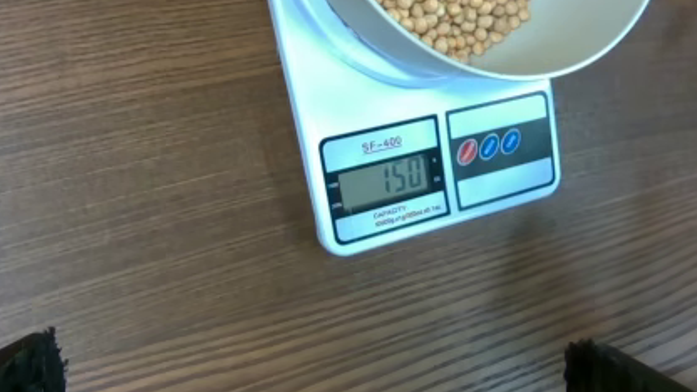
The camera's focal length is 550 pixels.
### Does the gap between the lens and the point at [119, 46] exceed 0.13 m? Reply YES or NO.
YES

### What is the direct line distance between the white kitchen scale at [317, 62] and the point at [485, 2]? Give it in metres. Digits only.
0.084

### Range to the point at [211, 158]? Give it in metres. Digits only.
0.269

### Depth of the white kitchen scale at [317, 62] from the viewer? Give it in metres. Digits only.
0.262

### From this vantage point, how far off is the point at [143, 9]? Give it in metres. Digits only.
0.256

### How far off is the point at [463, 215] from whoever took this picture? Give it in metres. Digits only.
0.302

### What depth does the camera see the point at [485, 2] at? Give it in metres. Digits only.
0.256

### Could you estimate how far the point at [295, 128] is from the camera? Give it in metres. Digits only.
0.283

